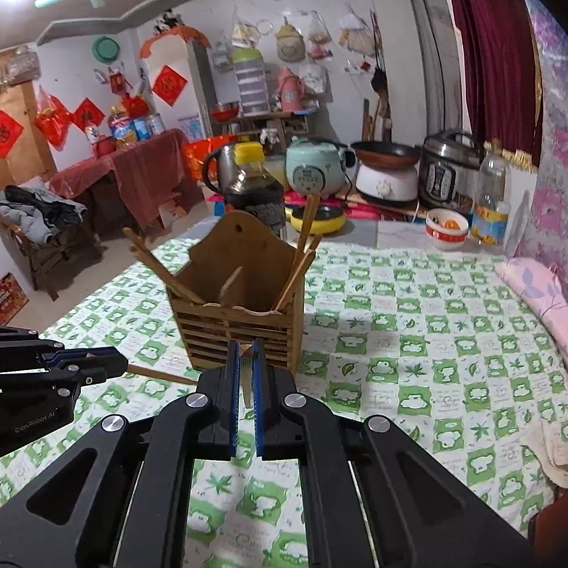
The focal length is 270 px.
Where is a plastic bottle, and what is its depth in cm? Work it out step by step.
Position in the image: (254, 192)
Edges: (223, 193), (283, 190)
Apparent size = √((283 - 223)² + (193 - 190)²) = 60 px
Physical size ≈ 6.9 cm
Distance = focal length × physical size / apparent size = 270 × 6.9 / 60 = 31.1 cm
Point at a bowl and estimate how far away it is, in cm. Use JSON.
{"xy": [446, 239], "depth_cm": 49.9}
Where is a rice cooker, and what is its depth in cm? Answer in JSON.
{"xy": [448, 166], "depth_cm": 59.7}
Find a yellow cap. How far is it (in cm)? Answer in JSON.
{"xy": [247, 152], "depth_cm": 28.2}
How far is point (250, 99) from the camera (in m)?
1.81
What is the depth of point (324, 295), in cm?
45.8
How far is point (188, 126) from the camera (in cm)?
218.4
